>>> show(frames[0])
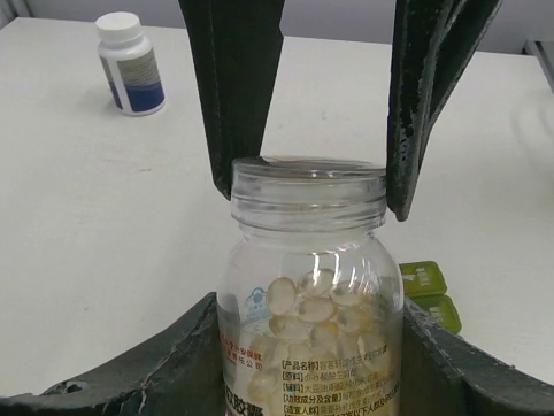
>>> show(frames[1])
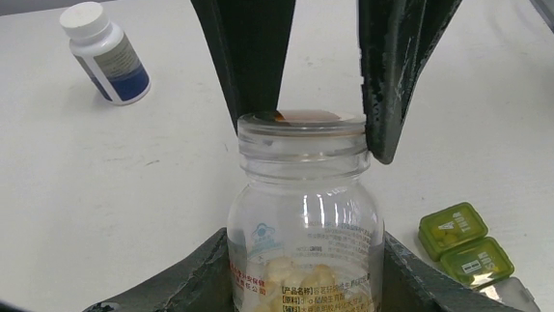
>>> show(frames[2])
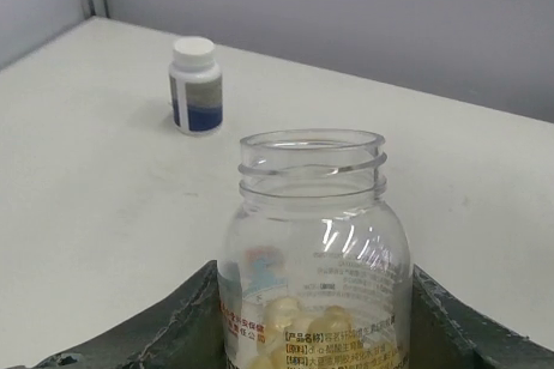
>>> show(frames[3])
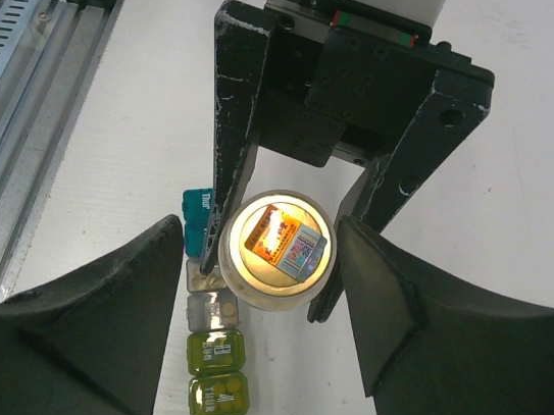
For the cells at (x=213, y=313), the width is 38 millimeters.
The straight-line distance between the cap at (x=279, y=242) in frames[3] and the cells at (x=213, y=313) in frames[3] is 184 millimeters.
